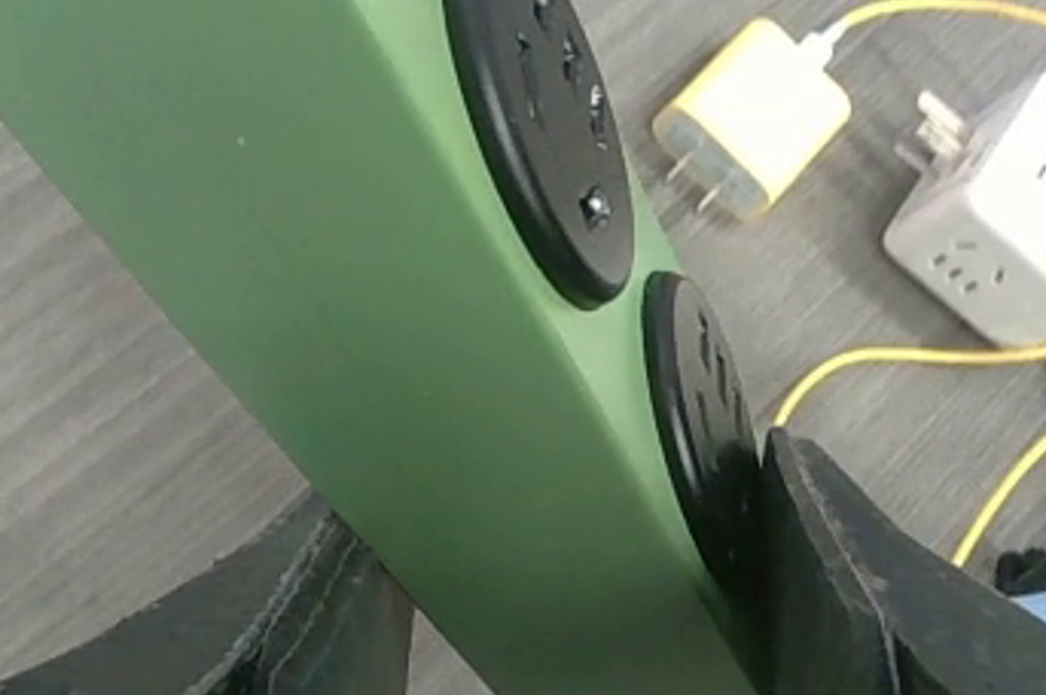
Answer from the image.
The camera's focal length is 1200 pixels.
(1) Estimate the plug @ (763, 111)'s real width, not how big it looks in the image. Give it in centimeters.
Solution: Around 4 centimeters across.
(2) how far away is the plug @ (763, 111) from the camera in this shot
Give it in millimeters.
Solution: The depth is 348 millimeters.
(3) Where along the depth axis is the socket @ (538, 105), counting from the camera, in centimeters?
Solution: It's roughly 10 centimeters from the lens.
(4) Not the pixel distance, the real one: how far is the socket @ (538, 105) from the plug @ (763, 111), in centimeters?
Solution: That's roughly 26 centimeters.
